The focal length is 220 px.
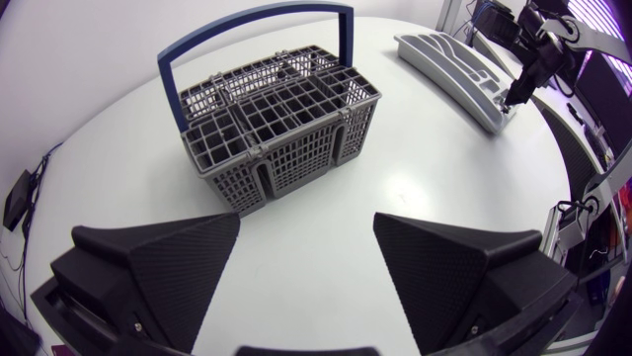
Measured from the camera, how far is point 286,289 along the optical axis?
0.233 meters

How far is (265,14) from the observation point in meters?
0.168

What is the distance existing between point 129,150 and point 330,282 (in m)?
0.430

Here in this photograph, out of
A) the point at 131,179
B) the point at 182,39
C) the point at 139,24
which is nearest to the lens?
the point at 182,39

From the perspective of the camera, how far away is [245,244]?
0.262m

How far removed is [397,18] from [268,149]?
1.072m

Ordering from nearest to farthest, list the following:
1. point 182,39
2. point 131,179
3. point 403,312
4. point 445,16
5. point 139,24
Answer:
point 182,39, point 403,312, point 131,179, point 139,24, point 445,16

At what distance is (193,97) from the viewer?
0.253 metres

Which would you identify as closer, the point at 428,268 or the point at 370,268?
the point at 428,268

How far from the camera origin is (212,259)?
0.077 m

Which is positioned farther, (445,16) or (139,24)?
(445,16)

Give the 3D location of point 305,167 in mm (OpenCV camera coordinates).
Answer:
(-1, 8, 281)

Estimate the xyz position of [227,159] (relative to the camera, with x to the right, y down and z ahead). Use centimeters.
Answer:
(-6.9, -0.1, 18.8)

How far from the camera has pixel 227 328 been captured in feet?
0.653

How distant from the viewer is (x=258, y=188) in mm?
250

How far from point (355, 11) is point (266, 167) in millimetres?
823

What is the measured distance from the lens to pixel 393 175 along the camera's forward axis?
323 mm

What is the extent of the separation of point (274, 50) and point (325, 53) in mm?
286

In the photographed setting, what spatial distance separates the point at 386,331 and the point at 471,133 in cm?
41.1

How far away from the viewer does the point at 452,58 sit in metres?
0.543

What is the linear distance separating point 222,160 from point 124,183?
0.891 ft

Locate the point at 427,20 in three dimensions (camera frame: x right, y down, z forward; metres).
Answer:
(0.700, -0.819, 0.974)

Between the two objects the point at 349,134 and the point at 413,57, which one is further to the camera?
the point at 413,57
